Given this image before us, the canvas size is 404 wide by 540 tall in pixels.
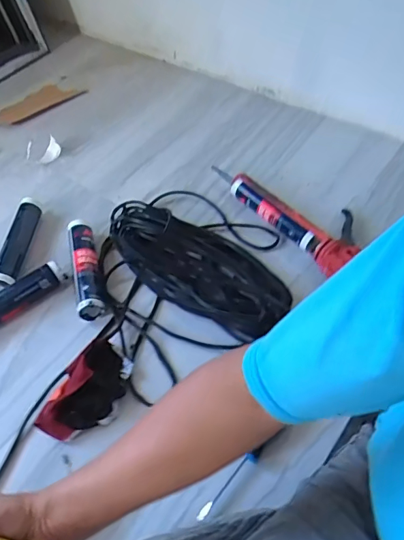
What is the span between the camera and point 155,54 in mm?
1373

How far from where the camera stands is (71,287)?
2.674 feet

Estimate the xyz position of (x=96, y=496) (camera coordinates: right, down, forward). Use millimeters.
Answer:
(-94, 202, 391)

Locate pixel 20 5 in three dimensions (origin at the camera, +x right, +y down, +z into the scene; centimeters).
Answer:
(-54.8, -79.7, 131.7)

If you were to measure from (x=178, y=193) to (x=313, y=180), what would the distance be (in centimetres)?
32.0

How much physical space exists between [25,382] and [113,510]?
38.2 centimetres

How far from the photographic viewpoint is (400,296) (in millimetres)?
247

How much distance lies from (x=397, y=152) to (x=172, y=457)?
0.919m

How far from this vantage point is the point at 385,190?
37.34 inches

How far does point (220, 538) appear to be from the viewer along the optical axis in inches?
19.07

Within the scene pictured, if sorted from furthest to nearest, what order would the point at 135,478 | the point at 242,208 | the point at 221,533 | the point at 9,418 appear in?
the point at 242,208 → the point at 9,418 → the point at 221,533 → the point at 135,478

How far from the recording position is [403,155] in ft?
3.362

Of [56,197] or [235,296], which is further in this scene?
[56,197]

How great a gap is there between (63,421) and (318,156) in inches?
30.78

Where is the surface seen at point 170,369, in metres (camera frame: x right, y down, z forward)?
(-0.051, 0.162, 0.717)

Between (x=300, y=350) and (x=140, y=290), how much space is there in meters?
0.540

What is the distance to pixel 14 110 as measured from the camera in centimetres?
117.5

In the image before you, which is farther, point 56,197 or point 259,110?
point 259,110

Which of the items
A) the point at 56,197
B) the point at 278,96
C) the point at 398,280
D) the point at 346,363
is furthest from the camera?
the point at 278,96

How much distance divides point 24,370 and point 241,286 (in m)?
0.391

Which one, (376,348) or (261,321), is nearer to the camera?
(376,348)

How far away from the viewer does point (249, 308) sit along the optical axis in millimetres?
749

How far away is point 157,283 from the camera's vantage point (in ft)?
2.587
